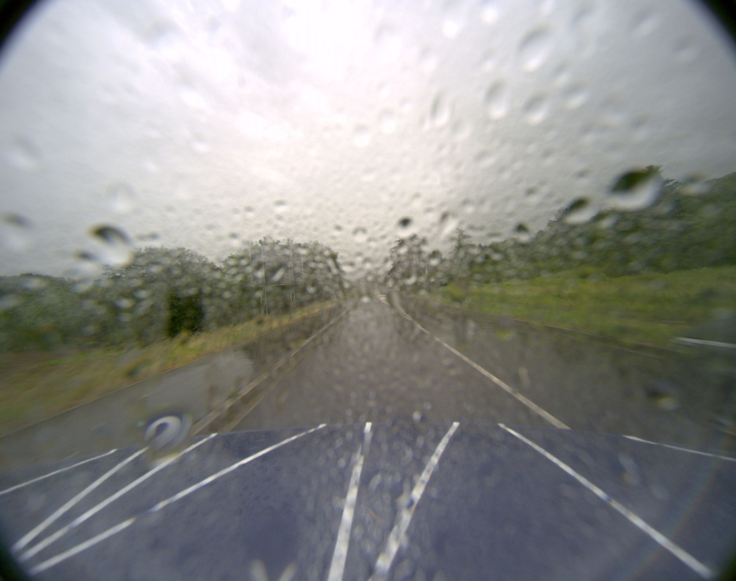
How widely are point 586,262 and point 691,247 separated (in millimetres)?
15414

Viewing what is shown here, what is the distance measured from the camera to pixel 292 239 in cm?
4593

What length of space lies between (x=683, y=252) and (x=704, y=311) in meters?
48.0

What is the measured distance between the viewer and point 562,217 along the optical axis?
7858cm

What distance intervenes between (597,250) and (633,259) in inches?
495

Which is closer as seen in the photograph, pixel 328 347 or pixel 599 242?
pixel 328 347

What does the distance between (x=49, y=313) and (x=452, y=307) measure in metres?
53.3

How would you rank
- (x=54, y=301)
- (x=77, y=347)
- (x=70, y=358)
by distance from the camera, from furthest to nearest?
1. (x=54, y=301)
2. (x=77, y=347)
3. (x=70, y=358)

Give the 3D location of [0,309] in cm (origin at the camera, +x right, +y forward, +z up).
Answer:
(-7522, 5273, -324)

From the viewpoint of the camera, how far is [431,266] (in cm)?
7986

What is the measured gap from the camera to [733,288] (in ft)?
28.9

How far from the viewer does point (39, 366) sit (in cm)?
2354

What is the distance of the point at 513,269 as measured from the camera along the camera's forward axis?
7258 centimetres

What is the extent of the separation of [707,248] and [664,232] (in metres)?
5.79

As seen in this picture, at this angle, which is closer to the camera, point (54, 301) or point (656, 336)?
point (656, 336)

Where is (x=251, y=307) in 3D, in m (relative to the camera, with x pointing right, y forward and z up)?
(-15.67, 34.22, -1.90)

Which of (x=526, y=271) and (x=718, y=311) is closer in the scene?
(x=718, y=311)

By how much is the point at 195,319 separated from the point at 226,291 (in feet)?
19.9

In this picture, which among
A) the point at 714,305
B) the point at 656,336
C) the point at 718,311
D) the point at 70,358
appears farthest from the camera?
the point at 70,358

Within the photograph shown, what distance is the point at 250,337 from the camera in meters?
8.57

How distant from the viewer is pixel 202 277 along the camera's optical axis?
2651cm

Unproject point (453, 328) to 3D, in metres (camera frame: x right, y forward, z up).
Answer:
(3.13, 9.66, -1.30)

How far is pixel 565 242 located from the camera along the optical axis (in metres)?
76.7
